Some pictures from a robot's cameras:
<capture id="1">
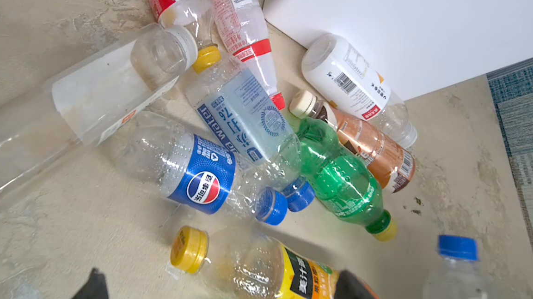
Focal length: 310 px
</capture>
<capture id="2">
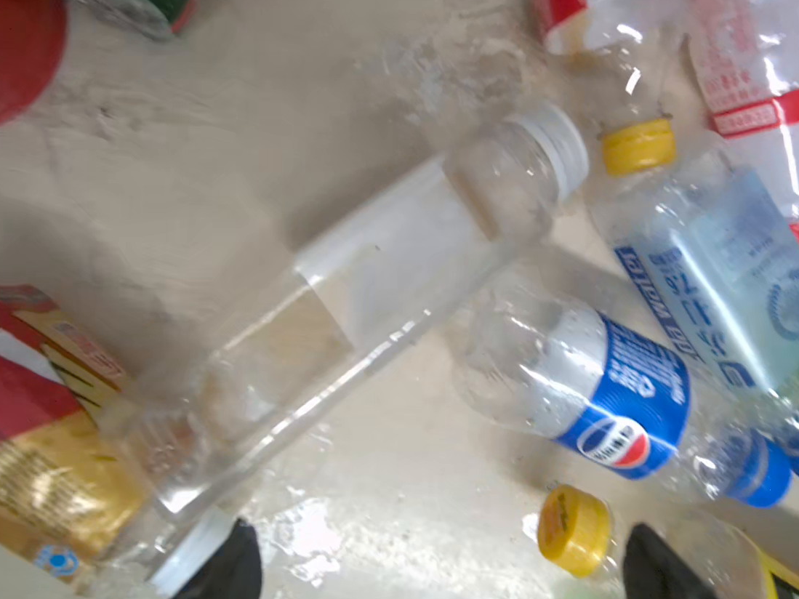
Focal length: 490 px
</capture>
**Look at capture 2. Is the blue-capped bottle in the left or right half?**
Right

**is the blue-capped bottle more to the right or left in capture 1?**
Left

